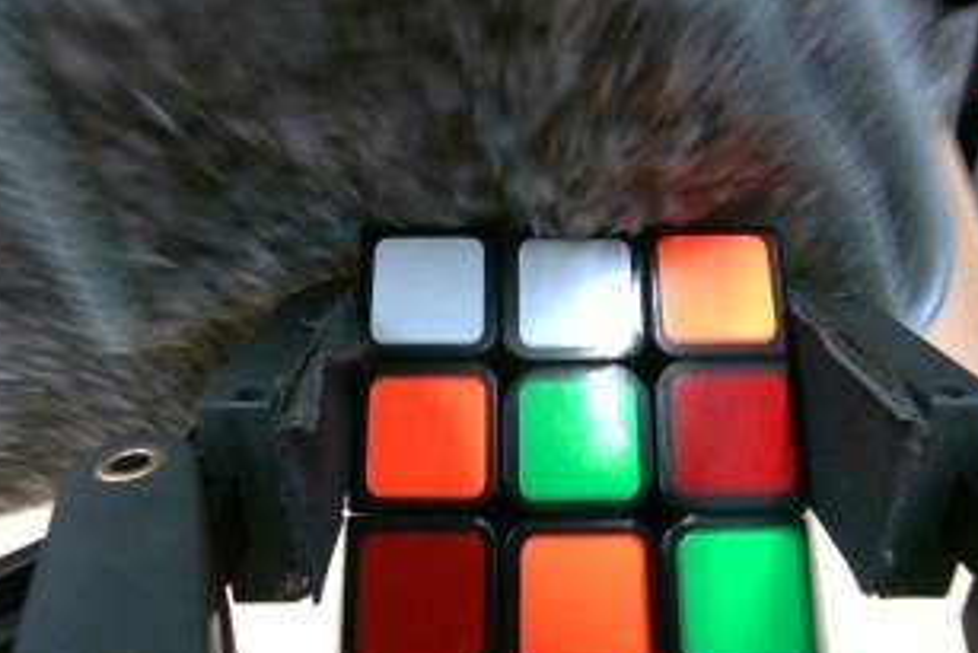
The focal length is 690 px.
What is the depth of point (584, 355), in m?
0.096
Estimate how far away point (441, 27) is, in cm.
9.0
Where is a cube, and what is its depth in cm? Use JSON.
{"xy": [581, 447], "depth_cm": 9.4}
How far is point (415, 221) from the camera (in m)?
0.099
